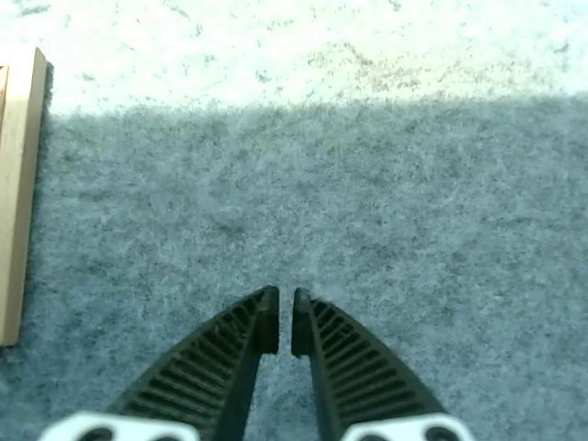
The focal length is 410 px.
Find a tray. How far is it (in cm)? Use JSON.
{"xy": [20, 184], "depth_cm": 15.3}
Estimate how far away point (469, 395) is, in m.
0.14
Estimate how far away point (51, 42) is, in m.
0.18
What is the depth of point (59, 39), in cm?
18.2
